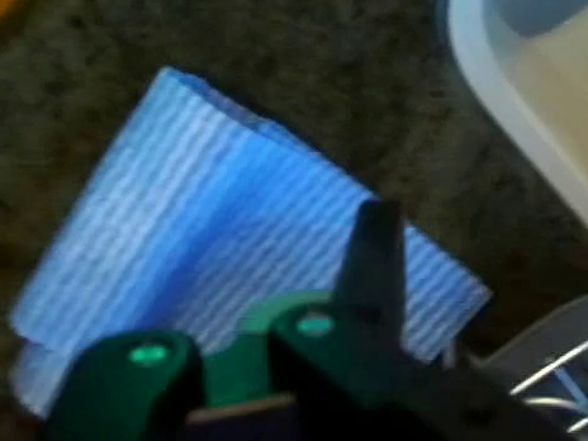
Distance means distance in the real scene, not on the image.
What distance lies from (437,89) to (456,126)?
19mm

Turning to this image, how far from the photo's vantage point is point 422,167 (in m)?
0.424

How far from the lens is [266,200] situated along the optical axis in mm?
422

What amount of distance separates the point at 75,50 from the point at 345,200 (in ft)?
0.439

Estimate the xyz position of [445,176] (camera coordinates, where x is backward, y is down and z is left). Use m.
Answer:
(-0.424, -0.020, -0.069)

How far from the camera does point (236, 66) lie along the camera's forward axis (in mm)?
419

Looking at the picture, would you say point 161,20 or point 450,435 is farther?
point 161,20

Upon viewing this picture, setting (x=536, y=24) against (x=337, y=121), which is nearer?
(x=337, y=121)

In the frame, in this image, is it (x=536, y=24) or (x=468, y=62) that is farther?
(x=536, y=24)

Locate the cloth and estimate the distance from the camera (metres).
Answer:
(191, 213), 0.409 metres

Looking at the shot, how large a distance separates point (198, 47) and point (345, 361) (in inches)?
12.84

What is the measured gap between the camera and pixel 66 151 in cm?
44.3

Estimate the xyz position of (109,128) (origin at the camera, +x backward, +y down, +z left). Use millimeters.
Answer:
(-436, -42, 80)

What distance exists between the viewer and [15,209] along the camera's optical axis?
45.6 centimetres

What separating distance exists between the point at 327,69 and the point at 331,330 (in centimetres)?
30.9

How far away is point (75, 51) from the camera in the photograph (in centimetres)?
42.6

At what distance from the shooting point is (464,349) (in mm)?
444

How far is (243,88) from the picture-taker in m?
0.422
